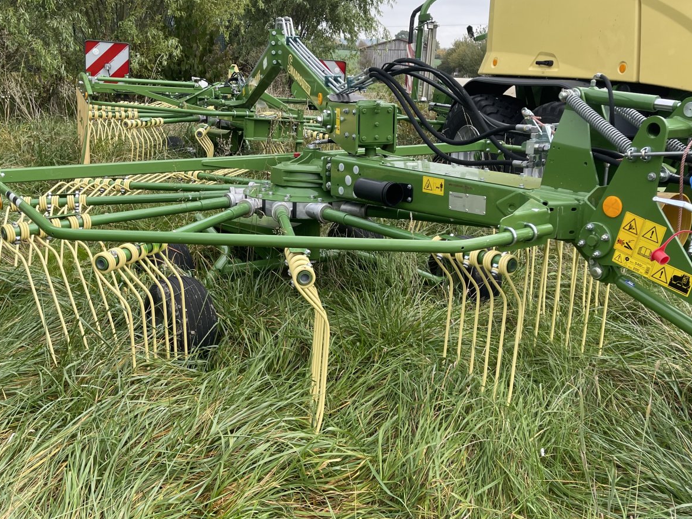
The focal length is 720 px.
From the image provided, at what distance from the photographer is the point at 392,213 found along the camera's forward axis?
3.33 m

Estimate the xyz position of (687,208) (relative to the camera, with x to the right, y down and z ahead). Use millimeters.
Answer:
(961, -143, 2050)

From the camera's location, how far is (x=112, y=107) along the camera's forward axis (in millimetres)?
6481

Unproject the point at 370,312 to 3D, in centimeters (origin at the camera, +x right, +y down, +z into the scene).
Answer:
(11, 25, 334)

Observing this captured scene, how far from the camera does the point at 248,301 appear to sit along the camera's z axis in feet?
11.3

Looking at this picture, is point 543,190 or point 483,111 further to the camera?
point 483,111

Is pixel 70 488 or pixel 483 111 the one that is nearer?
pixel 70 488

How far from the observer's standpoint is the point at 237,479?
223cm

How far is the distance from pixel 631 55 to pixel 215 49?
10.3 meters

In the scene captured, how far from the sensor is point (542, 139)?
117 inches

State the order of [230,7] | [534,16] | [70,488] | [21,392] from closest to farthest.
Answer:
[70,488]
[21,392]
[534,16]
[230,7]

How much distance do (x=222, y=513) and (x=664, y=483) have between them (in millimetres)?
1358

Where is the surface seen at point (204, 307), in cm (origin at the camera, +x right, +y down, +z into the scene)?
(-60, 20, 302)

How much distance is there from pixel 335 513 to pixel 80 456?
0.82 metres

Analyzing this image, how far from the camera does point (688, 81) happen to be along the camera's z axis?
3.92m

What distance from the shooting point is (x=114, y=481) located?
219 centimetres

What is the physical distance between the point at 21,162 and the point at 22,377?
470 cm

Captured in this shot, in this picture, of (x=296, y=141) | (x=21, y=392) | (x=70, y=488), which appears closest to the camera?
(x=70, y=488)

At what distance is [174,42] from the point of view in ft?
36.1

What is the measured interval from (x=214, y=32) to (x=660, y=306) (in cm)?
1227

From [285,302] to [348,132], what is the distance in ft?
2.88

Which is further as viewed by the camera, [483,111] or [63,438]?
[483,111]

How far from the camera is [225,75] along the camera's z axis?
1310 cm
